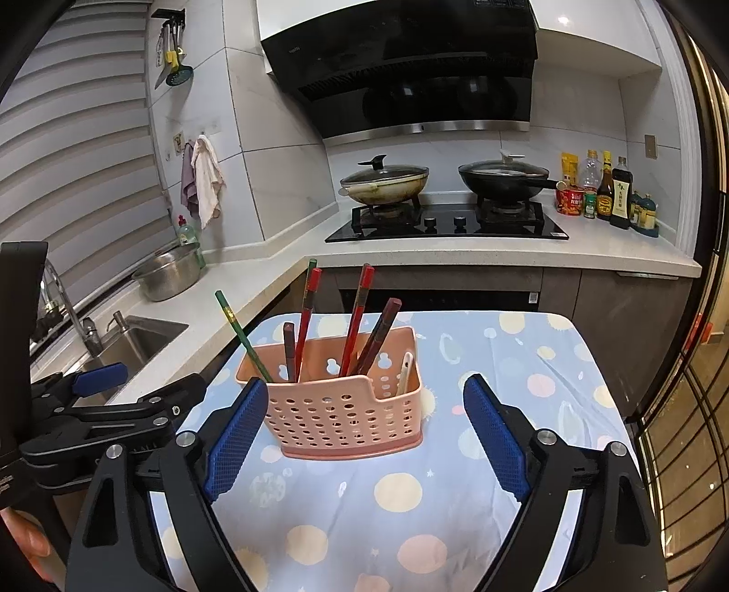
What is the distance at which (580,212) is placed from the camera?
2.694 feet

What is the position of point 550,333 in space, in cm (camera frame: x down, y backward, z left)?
(4.9, -43.4, -33.4)

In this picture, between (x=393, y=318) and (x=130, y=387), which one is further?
(x=130, y=387)

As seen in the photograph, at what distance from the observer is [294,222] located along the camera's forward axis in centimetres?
100.0

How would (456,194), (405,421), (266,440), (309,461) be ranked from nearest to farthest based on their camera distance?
(405,421)
(309,461)
(266,440)
(456,194)

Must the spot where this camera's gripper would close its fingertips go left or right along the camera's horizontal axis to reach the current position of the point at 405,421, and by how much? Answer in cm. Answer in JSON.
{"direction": "right", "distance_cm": 4.2}

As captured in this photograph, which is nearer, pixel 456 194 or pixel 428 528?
pixel 428 528

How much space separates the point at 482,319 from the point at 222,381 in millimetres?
496

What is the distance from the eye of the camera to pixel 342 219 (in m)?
1.155

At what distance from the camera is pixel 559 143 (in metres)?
0.836

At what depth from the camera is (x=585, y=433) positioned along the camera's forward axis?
0.848 feet

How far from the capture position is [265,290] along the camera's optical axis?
2.164 feet

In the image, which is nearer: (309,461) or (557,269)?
(309,461)

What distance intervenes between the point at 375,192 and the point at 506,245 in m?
0.436

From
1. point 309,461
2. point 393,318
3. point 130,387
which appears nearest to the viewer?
point 393,318

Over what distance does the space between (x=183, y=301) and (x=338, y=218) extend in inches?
28.83

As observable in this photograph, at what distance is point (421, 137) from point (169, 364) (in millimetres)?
1188

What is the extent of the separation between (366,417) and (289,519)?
0.520 ft

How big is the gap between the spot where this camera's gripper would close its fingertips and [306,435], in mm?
209

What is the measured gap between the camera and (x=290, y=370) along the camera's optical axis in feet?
0.916

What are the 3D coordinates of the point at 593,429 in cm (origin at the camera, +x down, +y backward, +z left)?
(16.5, -25.7, -30.3)

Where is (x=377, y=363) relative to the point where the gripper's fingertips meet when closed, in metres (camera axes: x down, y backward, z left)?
(0.028, -0.187, -0.011)

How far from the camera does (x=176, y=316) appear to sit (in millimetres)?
617

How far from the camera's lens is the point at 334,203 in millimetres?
1281

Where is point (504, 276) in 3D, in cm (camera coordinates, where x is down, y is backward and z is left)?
(-7.8, -67.4, -36.1)

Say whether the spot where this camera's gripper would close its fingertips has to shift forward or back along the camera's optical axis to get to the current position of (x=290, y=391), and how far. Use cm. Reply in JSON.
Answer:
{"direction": "forward", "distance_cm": 12.0}

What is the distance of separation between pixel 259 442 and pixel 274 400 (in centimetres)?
13.5
